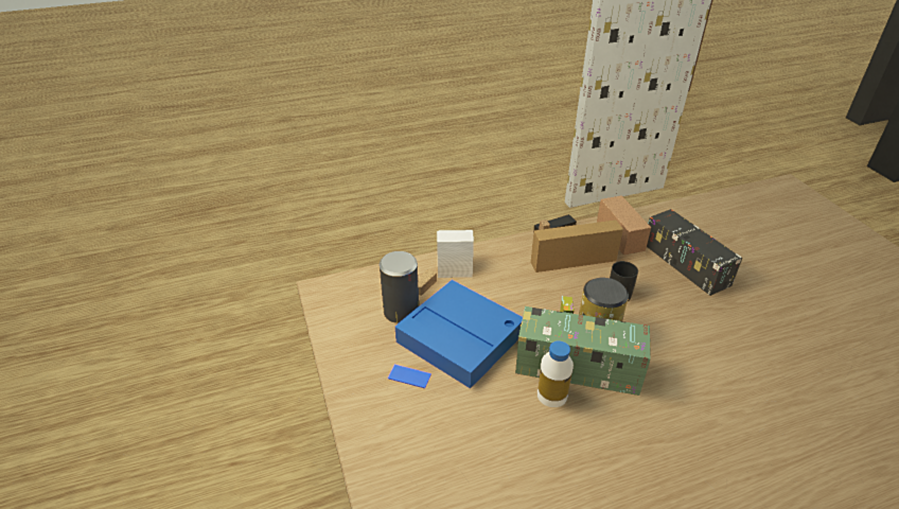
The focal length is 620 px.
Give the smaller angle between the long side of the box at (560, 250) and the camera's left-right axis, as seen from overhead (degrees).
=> 12
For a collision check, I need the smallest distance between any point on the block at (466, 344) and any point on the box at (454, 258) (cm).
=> 5
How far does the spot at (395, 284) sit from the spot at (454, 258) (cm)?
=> 17
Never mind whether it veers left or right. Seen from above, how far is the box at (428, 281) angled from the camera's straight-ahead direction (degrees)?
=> 34
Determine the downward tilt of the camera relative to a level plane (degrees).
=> 39
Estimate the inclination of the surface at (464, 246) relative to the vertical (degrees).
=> 2
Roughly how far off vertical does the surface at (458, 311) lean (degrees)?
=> 90
